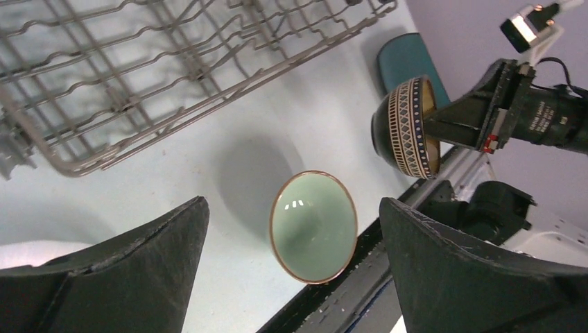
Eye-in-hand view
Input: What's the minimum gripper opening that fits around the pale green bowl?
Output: 10.4 centimeters
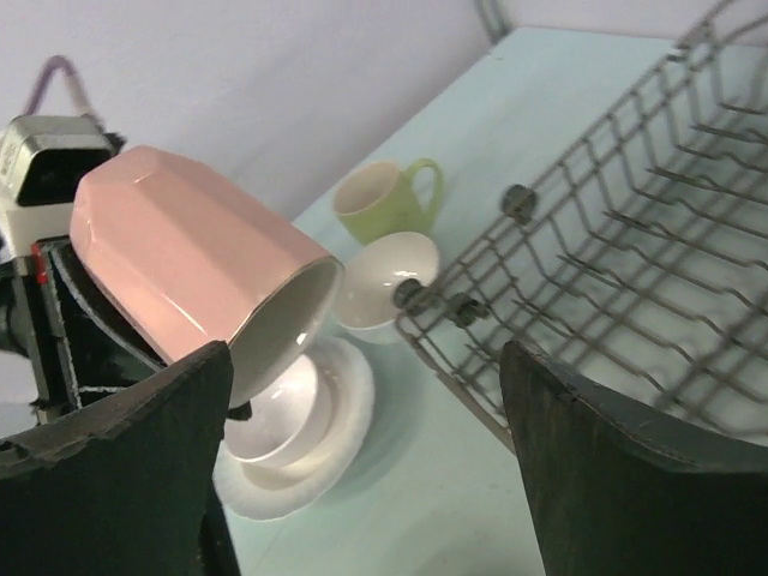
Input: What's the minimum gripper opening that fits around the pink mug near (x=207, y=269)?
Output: 7.5 centimeters
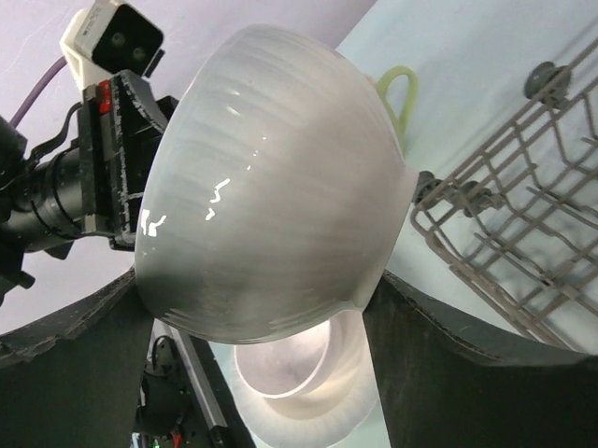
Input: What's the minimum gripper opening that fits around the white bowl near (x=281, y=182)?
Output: 7.3 centimeters
